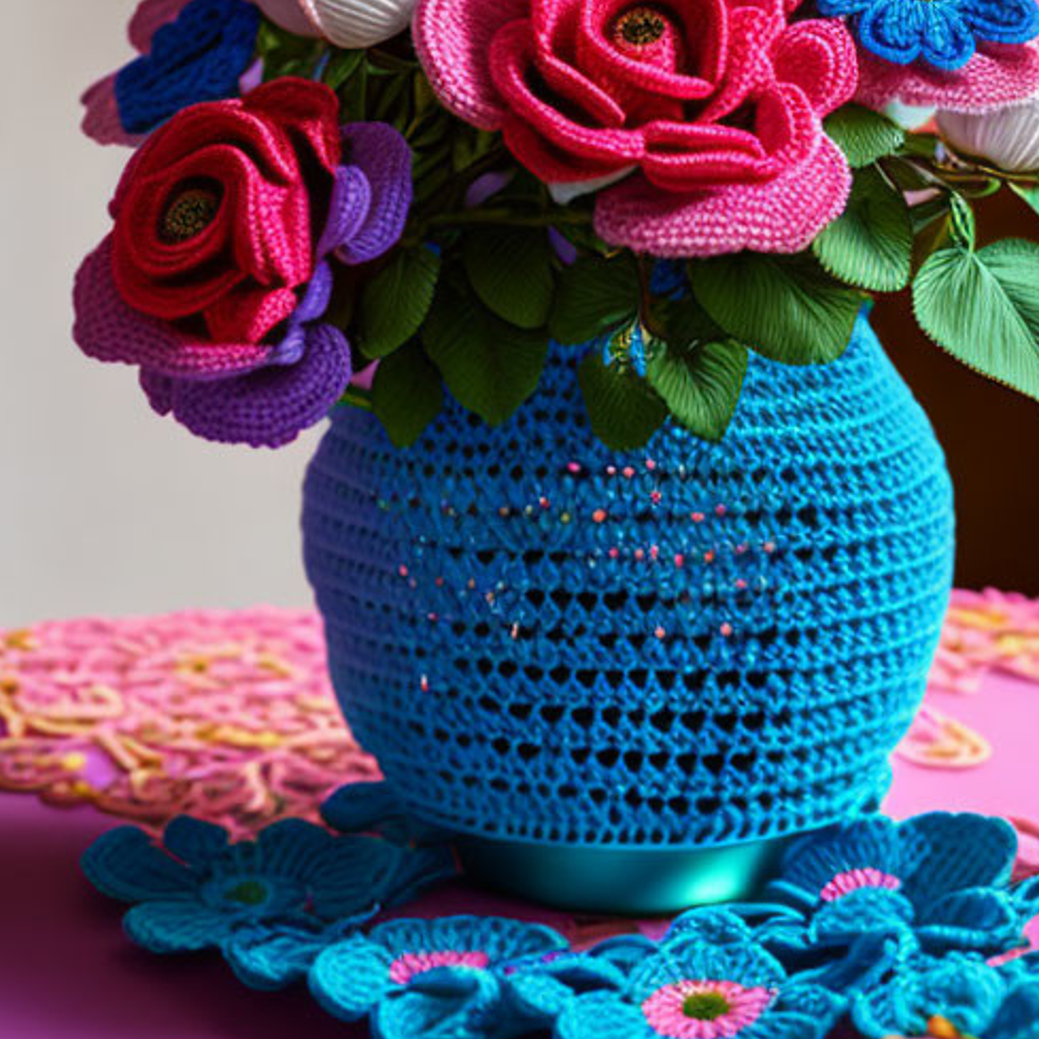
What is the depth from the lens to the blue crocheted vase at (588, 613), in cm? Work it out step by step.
Edge pixels: (302, 564), (955, 564)
Physical size across the view ≈ 26.3 cm
Size in the image = 955 - 302 = 653 px
Focal length ≈ 1930 px
Distance = focal length · physical size / size in the image = 1930 · 26.3 / 653 = 77.7 cm
